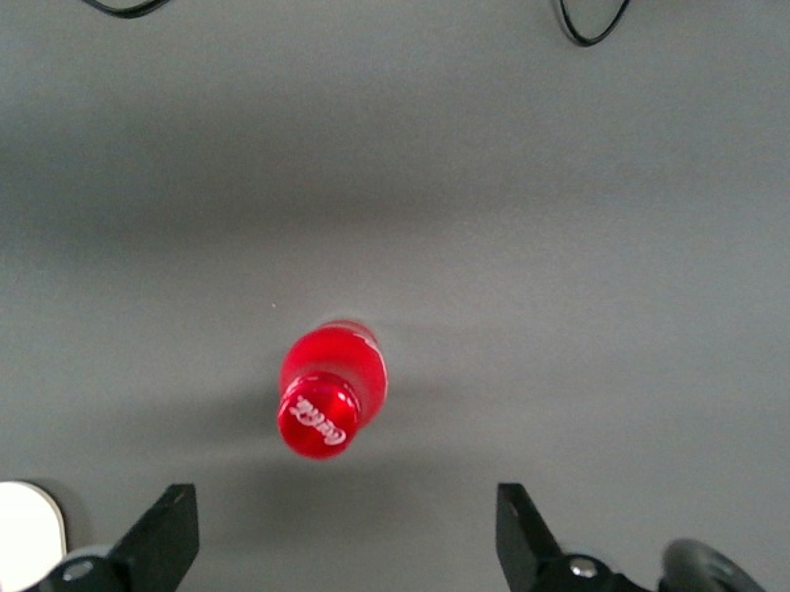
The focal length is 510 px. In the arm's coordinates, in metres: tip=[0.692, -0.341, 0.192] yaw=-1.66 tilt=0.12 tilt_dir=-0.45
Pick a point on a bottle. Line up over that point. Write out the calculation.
Bottle: at (333, 377)
Going straight down, the gripper lands at: (350, 389)
Offset right in the image ≈ -0.003 m
Offset up in the image ≈ 0.033 m
Image right, in the arm's axes = (cos(yaw), sin(yaw)) = (cos(-1.66), sin(-1.66)) = (-0.089, -0.996)
Image up, in the arm's axes = (-sin(yaw), cos(yaw)) = (0.996, -0.089)
Move = offset right · image right + offset up · image up = -0.003 · (-0.089, -0.996) + 0.033 · (0.996, -0.089) = (0.033, 0.000) m
Goal = tip + move = (0.692, -0.341) + (0.033, 0.000) = (0.725, -0.341) m
Distance to move = √(0.033² + 0.000²) = 0.033 m
Lined up to begin with (within 0.02 m)? 0.033 ≥ 0.02, so no
